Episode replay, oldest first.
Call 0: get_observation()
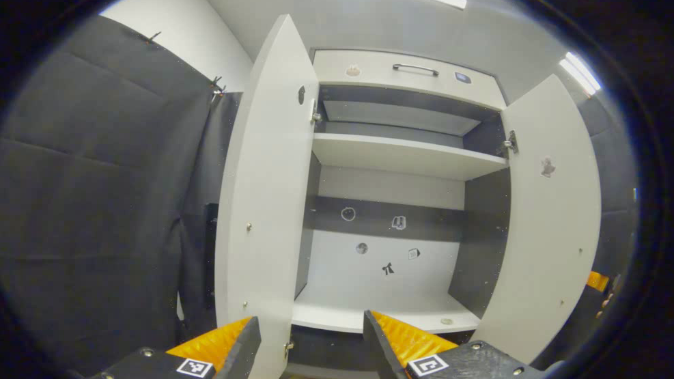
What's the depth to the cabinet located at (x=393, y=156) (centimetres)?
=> 55.2 cm
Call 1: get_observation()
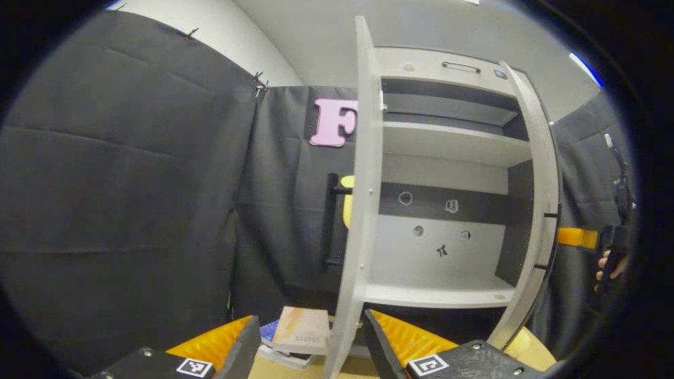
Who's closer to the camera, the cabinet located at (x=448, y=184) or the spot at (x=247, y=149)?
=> The cabinet located at (x=448, y=184)
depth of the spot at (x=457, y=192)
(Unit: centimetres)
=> 72.3 cm
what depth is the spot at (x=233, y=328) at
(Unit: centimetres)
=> 10.3 cm
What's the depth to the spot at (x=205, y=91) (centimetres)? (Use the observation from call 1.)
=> 88.1 cm
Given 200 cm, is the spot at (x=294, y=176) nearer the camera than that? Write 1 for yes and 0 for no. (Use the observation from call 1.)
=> 1
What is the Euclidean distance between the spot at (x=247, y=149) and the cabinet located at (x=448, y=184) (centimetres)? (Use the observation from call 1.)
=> 107.3 cm
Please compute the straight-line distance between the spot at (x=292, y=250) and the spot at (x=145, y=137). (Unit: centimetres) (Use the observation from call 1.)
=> 93.7 cm
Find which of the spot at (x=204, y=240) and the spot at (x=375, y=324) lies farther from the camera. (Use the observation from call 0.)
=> The spot at (x=204, y=240)
